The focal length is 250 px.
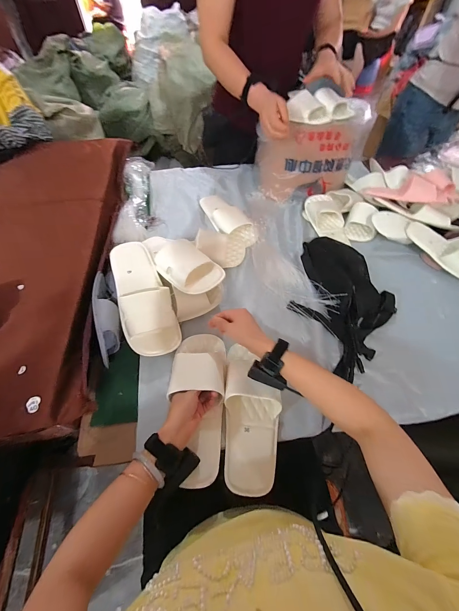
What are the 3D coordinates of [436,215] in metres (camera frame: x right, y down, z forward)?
(0.620, -0.271, 0.761)

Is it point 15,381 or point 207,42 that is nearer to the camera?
point 15,381

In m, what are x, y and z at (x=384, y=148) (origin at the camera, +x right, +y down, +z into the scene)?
(0.736, -0.745, 1.205)

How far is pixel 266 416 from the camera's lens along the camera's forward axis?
0.486m

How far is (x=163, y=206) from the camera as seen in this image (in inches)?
33.60

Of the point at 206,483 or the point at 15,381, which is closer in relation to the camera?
the point at 206,483

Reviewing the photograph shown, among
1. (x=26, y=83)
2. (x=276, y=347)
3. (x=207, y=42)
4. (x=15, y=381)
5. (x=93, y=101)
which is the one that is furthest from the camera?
(x=93, y=101)

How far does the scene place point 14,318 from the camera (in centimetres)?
50.1

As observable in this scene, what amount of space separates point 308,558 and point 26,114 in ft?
4.570

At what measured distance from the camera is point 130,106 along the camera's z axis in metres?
1.882

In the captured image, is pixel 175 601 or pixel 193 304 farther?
pixel 193 304

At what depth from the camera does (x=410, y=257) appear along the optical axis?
72.6cm

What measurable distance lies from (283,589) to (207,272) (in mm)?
490

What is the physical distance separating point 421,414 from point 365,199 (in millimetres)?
660

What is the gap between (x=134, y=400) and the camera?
1.671 feet

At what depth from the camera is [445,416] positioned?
49.3cm

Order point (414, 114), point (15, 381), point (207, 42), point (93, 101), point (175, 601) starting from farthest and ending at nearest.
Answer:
point (93, 101) > point (414, 114) > point (207, 42) > point (15, 381) > point (175, 601)

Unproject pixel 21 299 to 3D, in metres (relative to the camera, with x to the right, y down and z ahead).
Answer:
(-0.432, -0.013, 0.526)

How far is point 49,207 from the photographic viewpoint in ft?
2.361

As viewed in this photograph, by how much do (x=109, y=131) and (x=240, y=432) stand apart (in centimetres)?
248.6

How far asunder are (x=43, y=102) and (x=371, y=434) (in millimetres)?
1898

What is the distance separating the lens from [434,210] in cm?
76.5

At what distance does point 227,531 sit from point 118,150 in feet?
3.672
